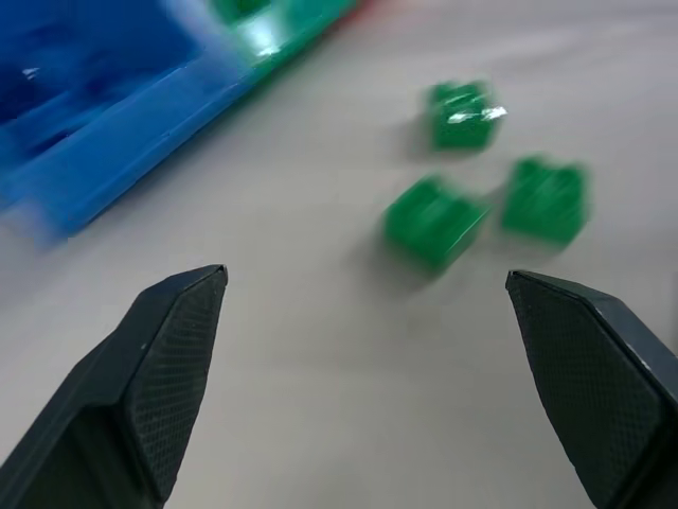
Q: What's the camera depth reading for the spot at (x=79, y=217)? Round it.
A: 7 inches
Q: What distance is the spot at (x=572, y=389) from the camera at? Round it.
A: 3 inches
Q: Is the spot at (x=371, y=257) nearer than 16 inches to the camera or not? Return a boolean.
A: True
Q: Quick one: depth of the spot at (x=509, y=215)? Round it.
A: 7 inches
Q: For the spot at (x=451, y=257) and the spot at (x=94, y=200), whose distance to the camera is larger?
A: The spot at (x=94, y=200)
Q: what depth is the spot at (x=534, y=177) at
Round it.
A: 7 inches
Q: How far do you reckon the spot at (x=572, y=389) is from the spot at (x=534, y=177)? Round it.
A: 5 inches
